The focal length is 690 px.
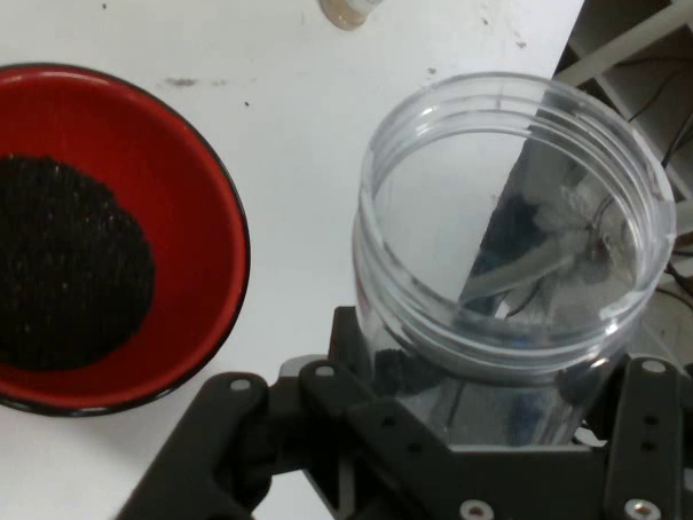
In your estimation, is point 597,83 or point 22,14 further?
point 597,83

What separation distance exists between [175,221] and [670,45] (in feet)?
3.79

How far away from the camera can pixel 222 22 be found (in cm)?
44.4

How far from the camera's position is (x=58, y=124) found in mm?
329

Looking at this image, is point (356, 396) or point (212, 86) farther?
point (212, 86)

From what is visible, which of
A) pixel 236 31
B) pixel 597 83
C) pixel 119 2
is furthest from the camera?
pixel 597 83

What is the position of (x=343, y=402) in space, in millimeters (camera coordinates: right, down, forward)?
(-1, 27, 132)

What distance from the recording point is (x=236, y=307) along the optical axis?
0.33 metres

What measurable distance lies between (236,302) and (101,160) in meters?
0.10

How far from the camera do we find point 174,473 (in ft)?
0.36

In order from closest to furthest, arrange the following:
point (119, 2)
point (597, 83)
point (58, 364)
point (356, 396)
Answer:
point (356, 396) → point (58, 364) → point (119, 2) → point (597, 83)

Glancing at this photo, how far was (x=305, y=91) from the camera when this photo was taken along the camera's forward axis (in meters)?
0.47

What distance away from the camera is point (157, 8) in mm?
419

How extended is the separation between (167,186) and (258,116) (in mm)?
107

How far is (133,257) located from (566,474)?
0.935 feet

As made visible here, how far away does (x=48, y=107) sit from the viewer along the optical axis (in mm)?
319

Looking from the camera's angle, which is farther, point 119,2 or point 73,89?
point 119,2

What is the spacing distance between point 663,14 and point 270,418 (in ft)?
3.97

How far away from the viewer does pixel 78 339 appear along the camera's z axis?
0.32 meters

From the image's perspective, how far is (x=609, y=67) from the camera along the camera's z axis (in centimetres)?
124.6

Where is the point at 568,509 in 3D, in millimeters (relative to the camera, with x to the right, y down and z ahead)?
(33, 37, 103)

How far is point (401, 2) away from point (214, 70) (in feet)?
0.64

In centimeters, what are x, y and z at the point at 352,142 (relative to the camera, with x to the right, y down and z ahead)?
(0.4, -8.2, 48.3)
